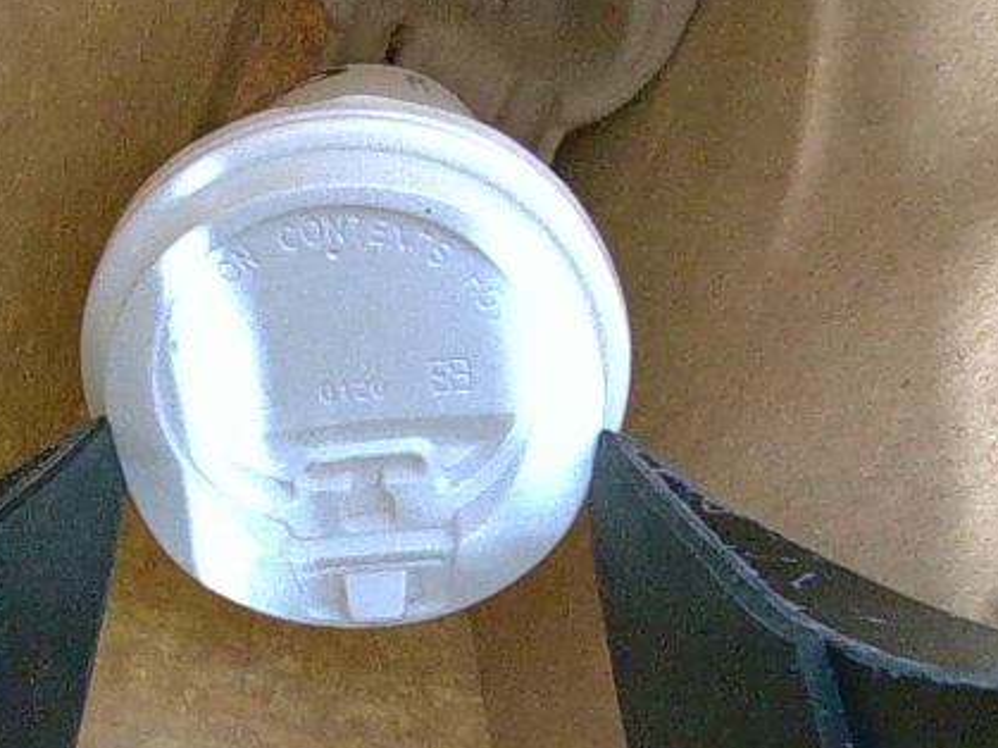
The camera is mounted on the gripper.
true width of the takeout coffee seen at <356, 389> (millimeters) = 80
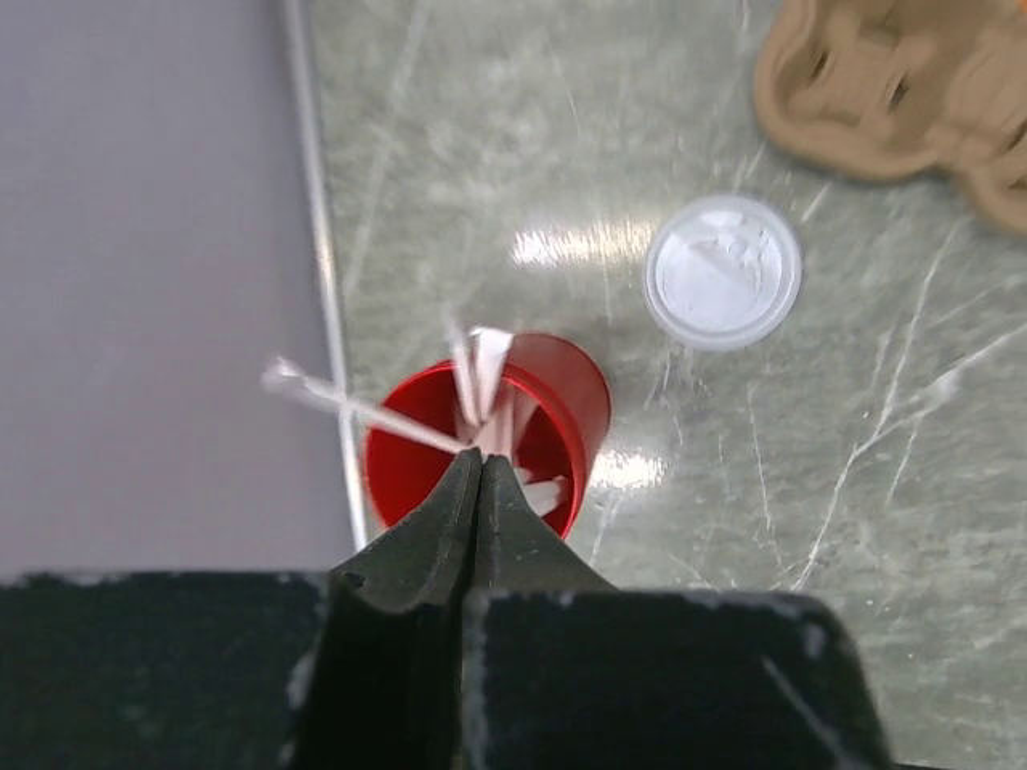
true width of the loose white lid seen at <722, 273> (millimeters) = 93
